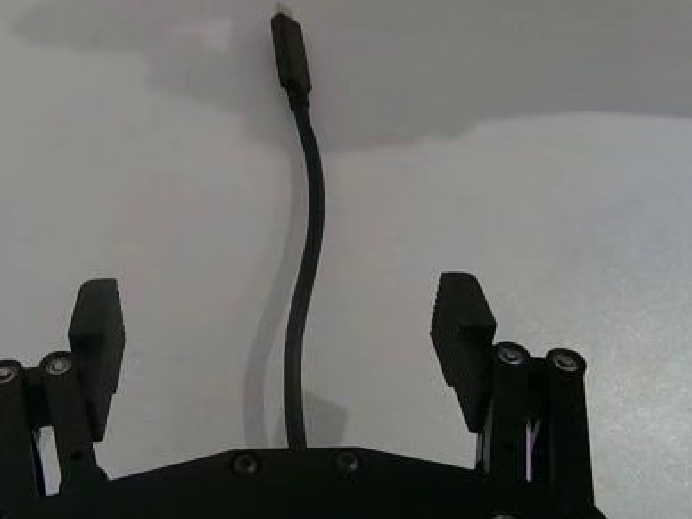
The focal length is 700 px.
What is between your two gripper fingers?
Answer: A black cable
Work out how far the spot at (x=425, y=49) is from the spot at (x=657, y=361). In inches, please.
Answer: Straight line: 5.6 inches.
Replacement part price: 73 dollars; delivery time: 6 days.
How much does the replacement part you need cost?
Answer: 73 dollars
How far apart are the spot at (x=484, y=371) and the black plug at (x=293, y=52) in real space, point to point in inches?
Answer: Best guess: 6.3 inches.
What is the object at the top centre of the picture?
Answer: It is the black connector at the end of a cable.
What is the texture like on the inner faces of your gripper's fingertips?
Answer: They have small ridges along their inner faces.
